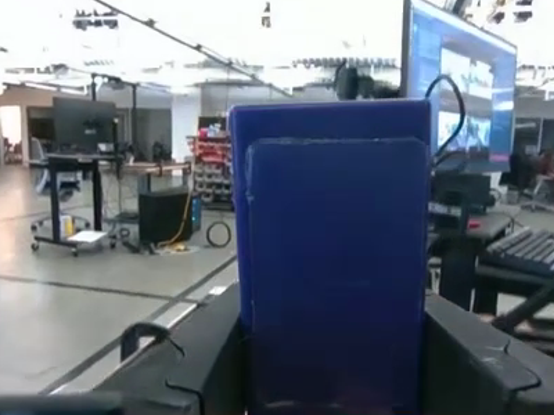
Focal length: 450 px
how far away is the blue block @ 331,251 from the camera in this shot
0.08 m

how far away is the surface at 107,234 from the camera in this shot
4.42 m

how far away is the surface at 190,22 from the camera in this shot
5.15 m

